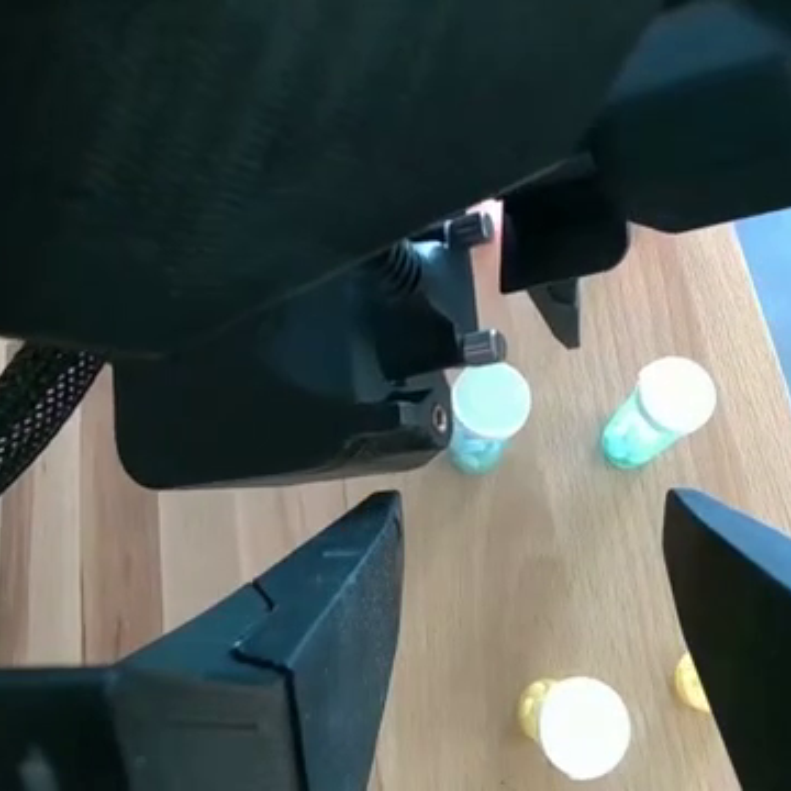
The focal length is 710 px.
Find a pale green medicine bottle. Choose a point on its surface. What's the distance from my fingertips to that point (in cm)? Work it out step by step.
Where the fingertips would meet: pixel (546, 516), depth ≈ 10.9 cm
Pale green medicine bottle: pixel (666, 409), depth ≈ 23.9 cm
Forward = object depth - fingertip depth = 23.9 - 10.9 = 13.0 cm
Right of the fingertips ≈ 5.3 cm
Down from the fingertips ≈ -1.4 cm
Straight-line distance = √(forward² + right² + down²) = √(13.0² + 5.3² + (-1.4)²) = 14.1 cm
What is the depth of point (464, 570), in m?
0.276
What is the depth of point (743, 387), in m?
0.314
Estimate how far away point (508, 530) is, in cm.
28.3
